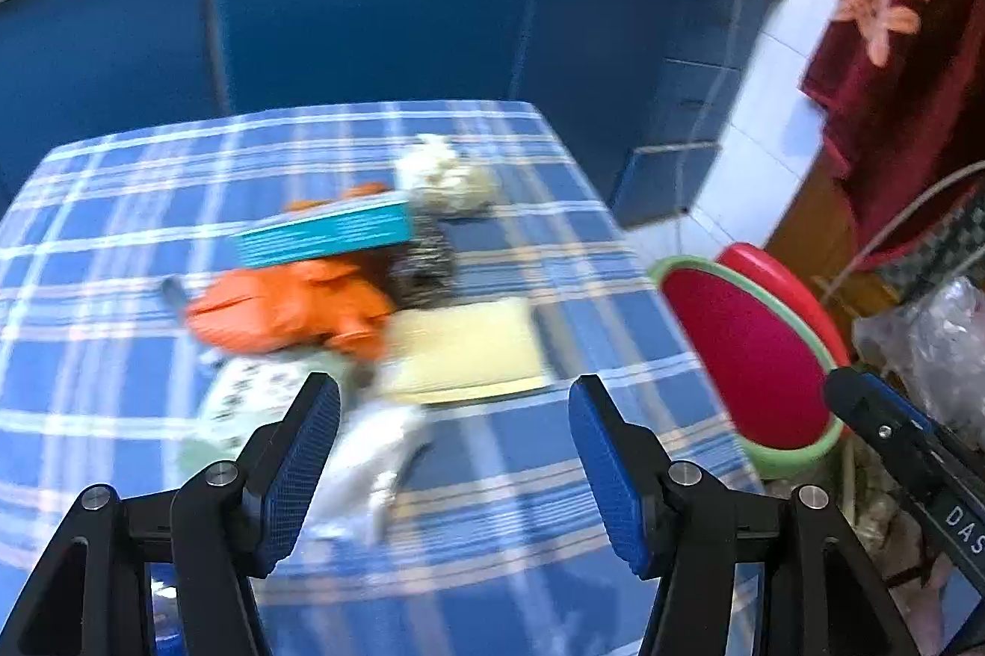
the teal box depth estimate: 8.4 inches.
the teal box_width: 0.9 inches.
